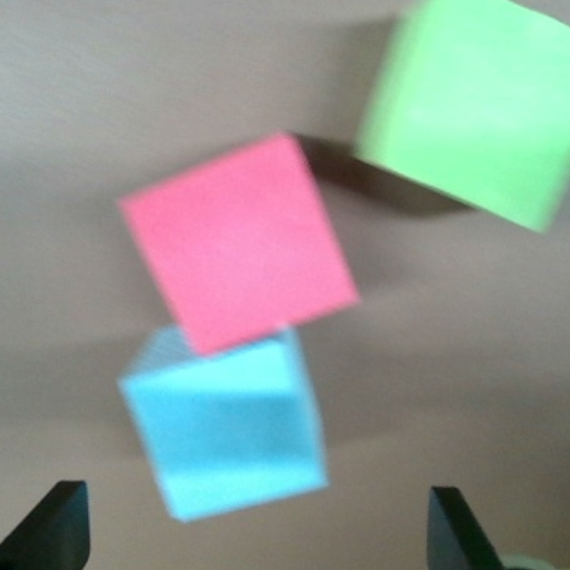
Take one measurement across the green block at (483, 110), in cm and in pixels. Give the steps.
Real span ≈ 6.0 cm
Opposite edges: (447, 195), (528, 7)
Span in pixels = √((528 - 447)² + (195 - 7)²) = 205 px
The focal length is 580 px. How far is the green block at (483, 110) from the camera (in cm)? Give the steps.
Distance = focal length × real span / span in pixels = 580 × 6.0 / 205 = 17.0 cm
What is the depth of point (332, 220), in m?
0.250
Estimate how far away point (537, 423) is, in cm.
27.8
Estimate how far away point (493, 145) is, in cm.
18.5
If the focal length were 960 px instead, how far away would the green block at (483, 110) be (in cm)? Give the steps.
Distance = focal length × real span / span in pixels = 960 × 6.0 / 205 = 28.1 cm
